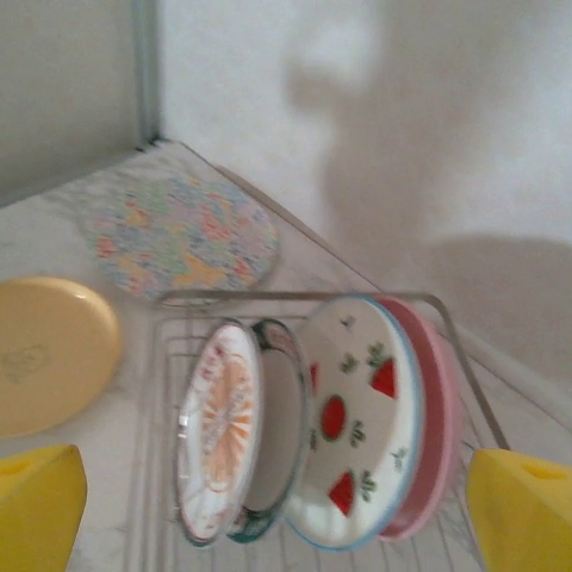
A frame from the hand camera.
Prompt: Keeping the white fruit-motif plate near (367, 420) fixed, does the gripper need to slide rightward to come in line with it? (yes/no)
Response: yes

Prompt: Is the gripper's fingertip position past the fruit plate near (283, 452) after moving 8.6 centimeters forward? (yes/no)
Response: no

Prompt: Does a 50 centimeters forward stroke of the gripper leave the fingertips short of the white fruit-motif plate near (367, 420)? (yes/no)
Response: no

